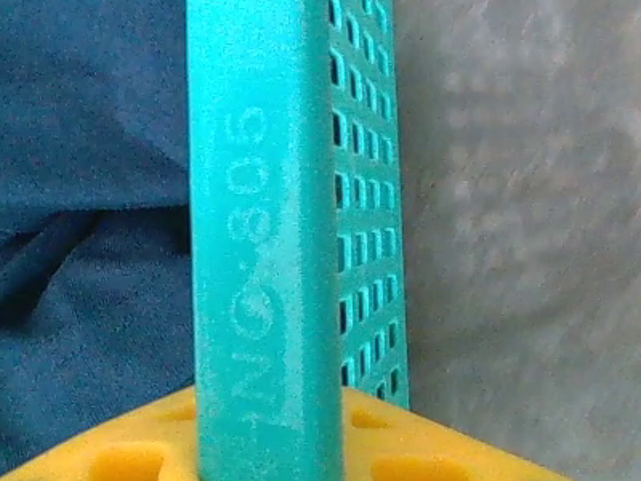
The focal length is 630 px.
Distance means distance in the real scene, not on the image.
The point at 314,39 and the point at 536,77 are 10.3 cm apart.
The distance between the lens and the point at 503,292 is 15.8 cm.
How much farther the point at 579,133 is than the point at 213,246 from the camera: 8.0 cm.
The depth gap between the point at 314,39 and the farther point at 536,77 is 8.7 cm.
The point at 290,12 appears at a camera distance of 6.0 cm.
